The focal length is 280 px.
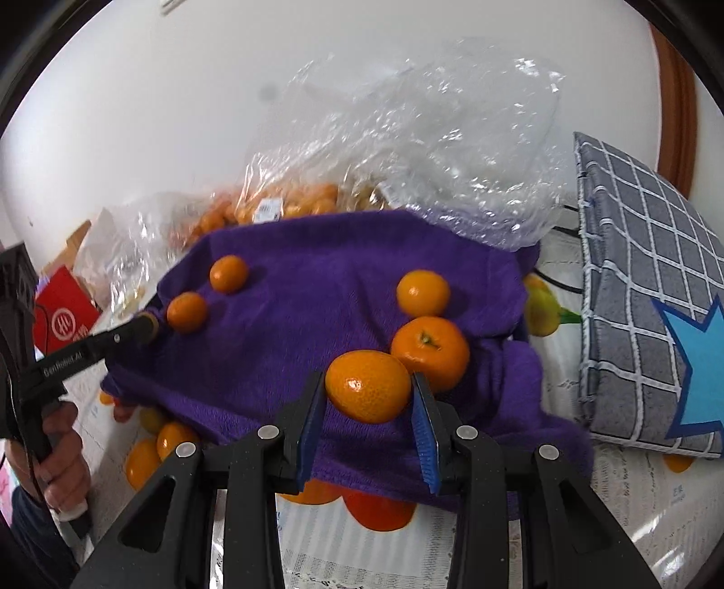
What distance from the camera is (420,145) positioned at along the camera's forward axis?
0.245 meters

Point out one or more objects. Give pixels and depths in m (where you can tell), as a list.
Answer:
- towel (294, 326): 0.206 m
- red bag (63, 312)
- blue star (703, 370)

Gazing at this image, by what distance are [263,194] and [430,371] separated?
34.6 cm

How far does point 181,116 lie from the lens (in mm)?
339

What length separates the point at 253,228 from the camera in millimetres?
283

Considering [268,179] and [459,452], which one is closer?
[459,452]

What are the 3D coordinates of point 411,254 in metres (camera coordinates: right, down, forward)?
(0.038, -0.047, 0.237)

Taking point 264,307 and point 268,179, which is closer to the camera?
point 264,307

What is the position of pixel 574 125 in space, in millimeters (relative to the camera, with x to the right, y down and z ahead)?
(304, -269, 256)

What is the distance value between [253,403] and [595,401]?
204 millimetres

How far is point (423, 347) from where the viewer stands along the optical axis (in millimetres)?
133

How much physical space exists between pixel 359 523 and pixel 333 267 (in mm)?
203

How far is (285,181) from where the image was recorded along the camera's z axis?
34.3 centimetres

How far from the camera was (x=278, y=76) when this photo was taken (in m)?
0.294

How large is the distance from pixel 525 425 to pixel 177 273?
33.4 centimetres

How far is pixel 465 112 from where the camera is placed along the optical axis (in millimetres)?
196

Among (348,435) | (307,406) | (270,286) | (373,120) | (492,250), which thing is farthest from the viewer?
(373,120)

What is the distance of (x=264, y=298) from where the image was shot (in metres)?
0.238
